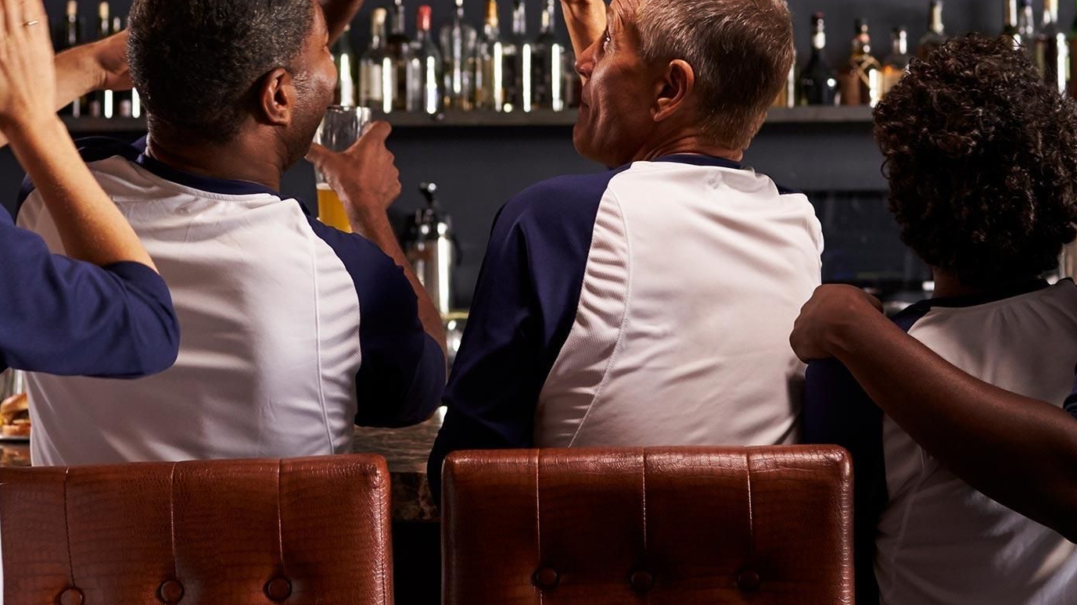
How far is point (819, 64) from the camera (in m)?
4.137
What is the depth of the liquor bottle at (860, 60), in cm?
408.6
